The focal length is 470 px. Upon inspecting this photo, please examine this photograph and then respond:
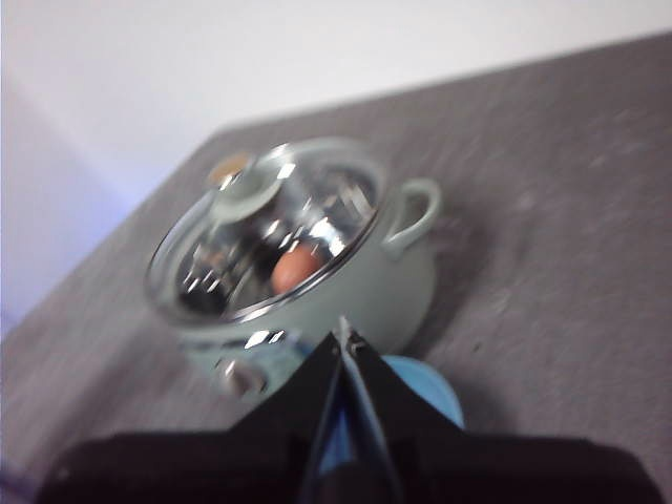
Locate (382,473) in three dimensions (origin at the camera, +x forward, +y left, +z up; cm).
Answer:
(7.8, -0.6, -3.7)

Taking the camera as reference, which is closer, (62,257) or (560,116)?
(560,116)

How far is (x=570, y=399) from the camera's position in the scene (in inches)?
13.15

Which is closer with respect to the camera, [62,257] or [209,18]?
[209,18]

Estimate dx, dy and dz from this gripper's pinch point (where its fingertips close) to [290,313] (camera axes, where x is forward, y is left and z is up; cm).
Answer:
(19.8, 3.8, -1.8)

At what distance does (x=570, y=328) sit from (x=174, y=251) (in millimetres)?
358

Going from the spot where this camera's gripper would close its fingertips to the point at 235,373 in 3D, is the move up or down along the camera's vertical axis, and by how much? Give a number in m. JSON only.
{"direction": "down", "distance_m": 0.066}

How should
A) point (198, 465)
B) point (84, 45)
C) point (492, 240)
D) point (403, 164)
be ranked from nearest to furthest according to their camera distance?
1. point (198, 465)
2. point (492, 240)
3. point (403, 164)
4. point (84, 45)

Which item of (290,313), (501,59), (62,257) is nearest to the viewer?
(290,313)

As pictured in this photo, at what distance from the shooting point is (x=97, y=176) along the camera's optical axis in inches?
55.32

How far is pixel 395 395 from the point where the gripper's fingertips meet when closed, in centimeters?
4.3

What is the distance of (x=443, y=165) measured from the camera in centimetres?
60.2

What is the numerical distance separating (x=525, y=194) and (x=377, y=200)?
0.203 meters

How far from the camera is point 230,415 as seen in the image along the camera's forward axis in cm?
45.7

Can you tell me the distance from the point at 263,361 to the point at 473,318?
18.8cm

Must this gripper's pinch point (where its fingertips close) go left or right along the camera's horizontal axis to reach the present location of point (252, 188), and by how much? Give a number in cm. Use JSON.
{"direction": "left", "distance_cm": 7.5}

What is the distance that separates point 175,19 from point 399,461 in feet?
3.348

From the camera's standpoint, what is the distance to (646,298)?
0.363m

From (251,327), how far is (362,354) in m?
0.236

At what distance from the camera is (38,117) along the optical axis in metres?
1.309

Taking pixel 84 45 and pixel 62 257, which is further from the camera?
pixel 62 257

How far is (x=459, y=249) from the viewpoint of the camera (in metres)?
0.486

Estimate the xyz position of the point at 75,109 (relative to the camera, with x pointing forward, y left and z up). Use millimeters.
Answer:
(1220, 691, 362)

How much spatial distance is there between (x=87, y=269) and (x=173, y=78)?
17.67 inches

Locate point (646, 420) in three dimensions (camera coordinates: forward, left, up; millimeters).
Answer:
(305, -194, -109)

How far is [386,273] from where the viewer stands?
360mm

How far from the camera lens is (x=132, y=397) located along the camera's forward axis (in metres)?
0.537
